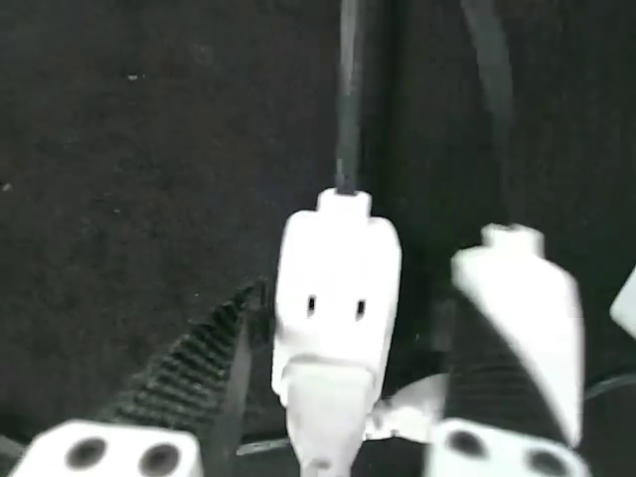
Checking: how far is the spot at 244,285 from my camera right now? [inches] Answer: 5.0
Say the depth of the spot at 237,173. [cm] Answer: 11.7
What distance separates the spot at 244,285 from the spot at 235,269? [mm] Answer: 6
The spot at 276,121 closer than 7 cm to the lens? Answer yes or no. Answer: No
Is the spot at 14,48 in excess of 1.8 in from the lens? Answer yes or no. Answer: Yes
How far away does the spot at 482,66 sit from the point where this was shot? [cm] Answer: 11.2
